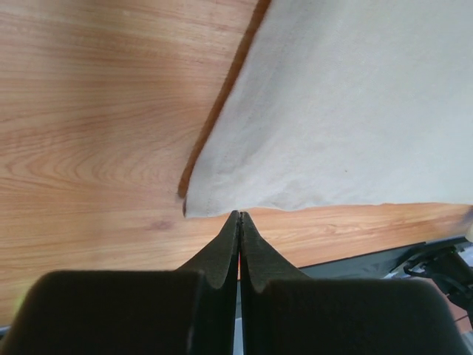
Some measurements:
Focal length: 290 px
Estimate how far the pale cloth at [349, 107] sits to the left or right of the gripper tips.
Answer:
Right by 6.3 cm.
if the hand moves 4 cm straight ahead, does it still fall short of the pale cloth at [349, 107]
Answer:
Yes.
